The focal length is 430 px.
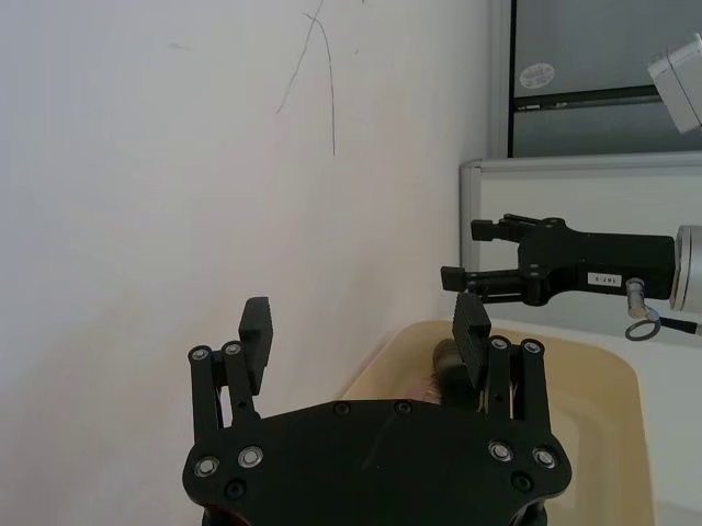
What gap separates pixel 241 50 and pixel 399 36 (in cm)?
29.8

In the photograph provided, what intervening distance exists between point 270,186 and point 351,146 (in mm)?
139

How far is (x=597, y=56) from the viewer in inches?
36.36

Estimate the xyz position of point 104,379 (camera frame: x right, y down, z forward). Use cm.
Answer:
(-12.2, 5.7, 21.3)

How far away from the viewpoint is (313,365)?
395 millimetres

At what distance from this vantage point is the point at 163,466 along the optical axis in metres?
0.250

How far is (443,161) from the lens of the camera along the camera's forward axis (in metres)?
0.721

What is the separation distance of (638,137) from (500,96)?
0.308m

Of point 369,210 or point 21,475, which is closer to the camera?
point 21,475

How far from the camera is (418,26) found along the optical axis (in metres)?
0.565

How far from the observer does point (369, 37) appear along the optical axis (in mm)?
441

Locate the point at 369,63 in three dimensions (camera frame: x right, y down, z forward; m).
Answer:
(0.020, -0.210, 0.447)

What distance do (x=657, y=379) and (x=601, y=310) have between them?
0.607 ft

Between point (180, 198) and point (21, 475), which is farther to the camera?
point (180, 198)

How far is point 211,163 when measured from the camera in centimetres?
26.6

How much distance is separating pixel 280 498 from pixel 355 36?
1.367ft

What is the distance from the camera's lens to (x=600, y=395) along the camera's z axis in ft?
1.504

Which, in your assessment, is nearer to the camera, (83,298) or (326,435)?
(326,435)

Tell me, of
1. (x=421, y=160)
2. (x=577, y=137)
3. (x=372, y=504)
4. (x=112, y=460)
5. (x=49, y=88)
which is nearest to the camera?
(x=372, y=504)

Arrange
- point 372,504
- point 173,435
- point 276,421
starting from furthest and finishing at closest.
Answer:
1. point 173,435
2. point 276,421
3. point 372,504

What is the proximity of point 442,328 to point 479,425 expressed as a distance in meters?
0.428

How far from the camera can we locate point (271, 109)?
31.1 centimetres

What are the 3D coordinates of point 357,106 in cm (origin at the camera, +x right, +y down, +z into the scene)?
(0.7, -15.8, 43.3)
